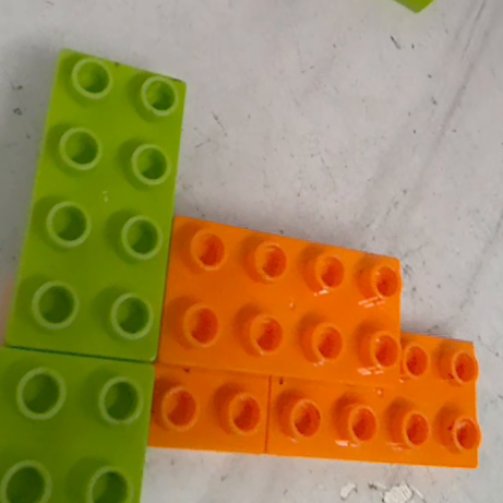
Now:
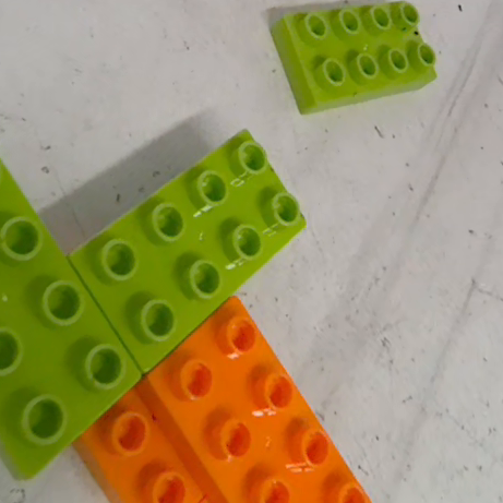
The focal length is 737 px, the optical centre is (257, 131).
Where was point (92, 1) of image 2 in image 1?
out of view
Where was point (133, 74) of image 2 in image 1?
[112, 2]
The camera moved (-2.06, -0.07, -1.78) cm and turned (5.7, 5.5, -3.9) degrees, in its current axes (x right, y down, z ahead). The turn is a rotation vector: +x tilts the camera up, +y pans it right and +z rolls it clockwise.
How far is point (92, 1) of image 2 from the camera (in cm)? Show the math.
Same point in image 1: out of view, so can't triangulate
Depth by eye ≈ 21.6 cm
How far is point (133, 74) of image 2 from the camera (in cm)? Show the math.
Same point in image 1: (112, 2)
Lens distortion: small, but non-square pixels can throw off triangulation
Depth by eye ≈ 21.5 cm
